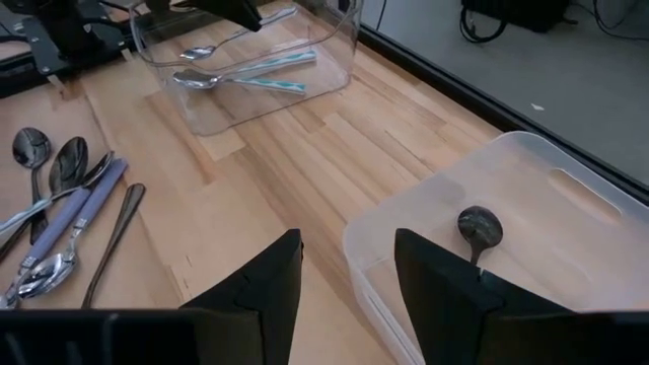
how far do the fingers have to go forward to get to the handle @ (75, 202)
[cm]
22.1 cm
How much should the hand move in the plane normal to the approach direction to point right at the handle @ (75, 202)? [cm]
left by 27.3 cm / down by 8.4 cm
